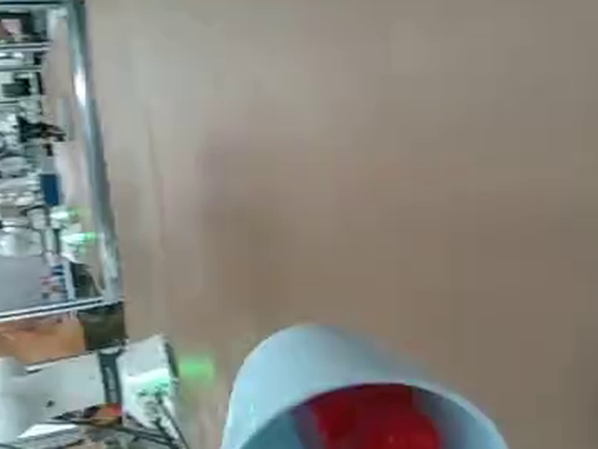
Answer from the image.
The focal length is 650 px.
- greater camera distance (the surface at (181, 281), the surface at (231, 152)): surface at (181, 281)
- the surface at (376, 24) camera depth (mm): 449
- depth to the surface at (324, 192) (mm): 555
- farther from lens, the surface at (319, 49) or the surface at (511, 39): surface at (319, 49)
